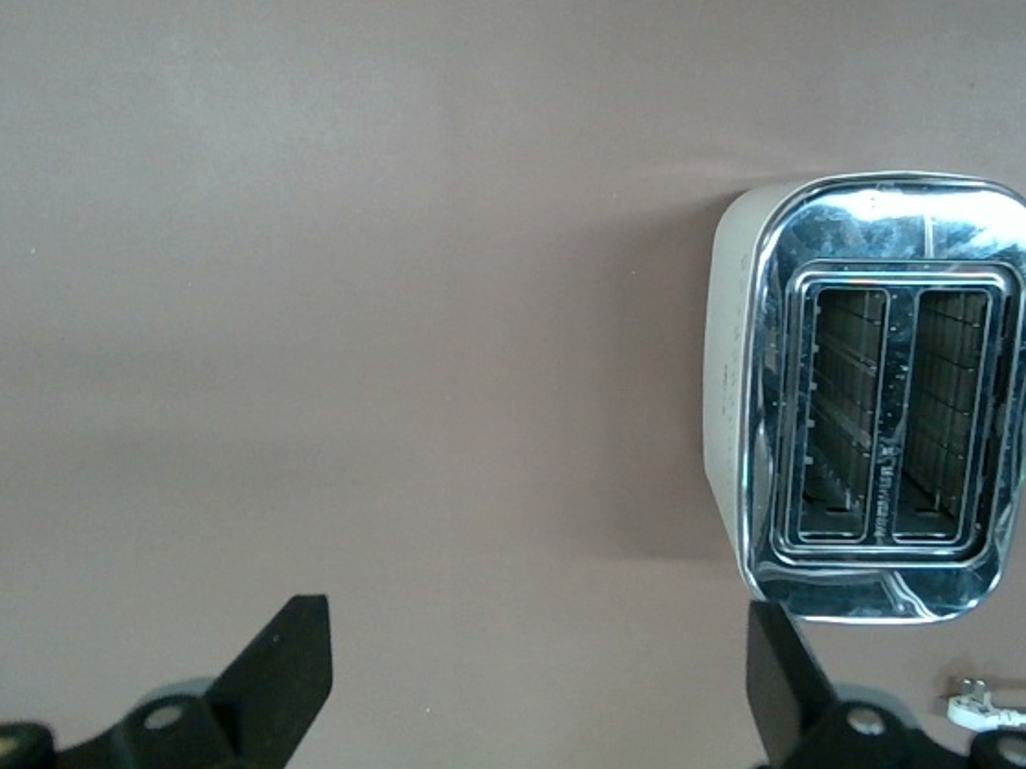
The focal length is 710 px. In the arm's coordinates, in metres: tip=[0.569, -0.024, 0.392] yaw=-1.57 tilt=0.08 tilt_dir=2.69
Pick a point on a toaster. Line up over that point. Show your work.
Toaster: at (891, 410)
Spot straight below the gripper: (590, 339)
Gap right in the picture: about 0.164 m
Gap up in the picture: about -0.011 m
Picture right, in the arm's axes = (cos(yaw), sin(yaw)) = (cos(-1.57), sin(-1.57)) = (0.001, -1.000)
Picture up, in the arm's axes = (-sin(yaw), cos(yaw)) = (1.000, 0.001)
Move = gap right * picture right + gap up * picture up = 0.164 * (0.001, -1.000) + (-0.011) * (1.000, 0.001) = (-0.011, -0.164) m
New position = tip + move = (0.569, -0.024) + (-0.011, -0.164) = (0.558, -0.188) m
Distance to move = sqrt((-0.011)^2 + (-0.164)^2) = 0.164 m
Lined up before moving (within 0.02 m)? 0.164 >= 0.02, so no
